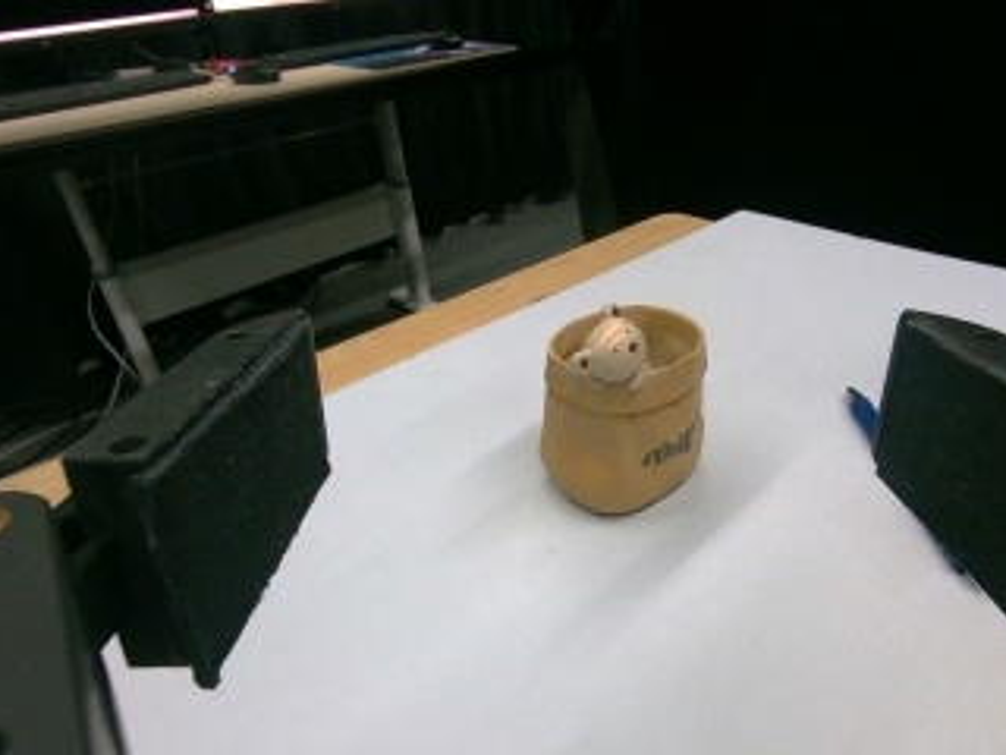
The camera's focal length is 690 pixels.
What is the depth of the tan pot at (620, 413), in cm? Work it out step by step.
Real size ~ 7.7 cm
Edge pixels: (546, 406), (703, 414)
Size in the image = sqrt((703 - 546)**2 + (414 - 406)**2) = 157 px
Depth = focal length * real size / size in the image = 690 * 7.7 / 157 = 33.8 cm
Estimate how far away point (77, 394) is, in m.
1.569
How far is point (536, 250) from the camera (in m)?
2.389
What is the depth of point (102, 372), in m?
1.680
